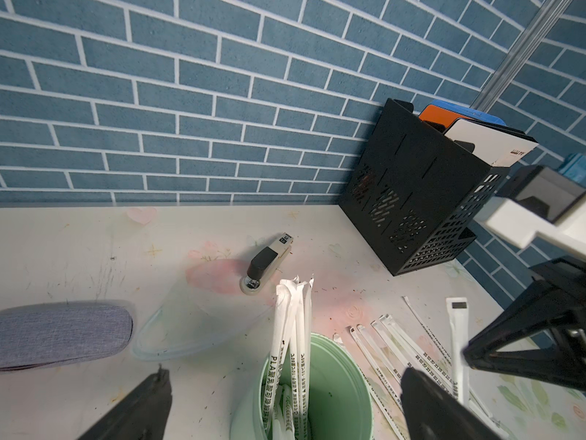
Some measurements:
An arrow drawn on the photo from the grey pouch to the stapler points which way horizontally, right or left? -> right
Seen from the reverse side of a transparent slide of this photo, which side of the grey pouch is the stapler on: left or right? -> left
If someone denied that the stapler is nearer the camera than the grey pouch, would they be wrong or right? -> right
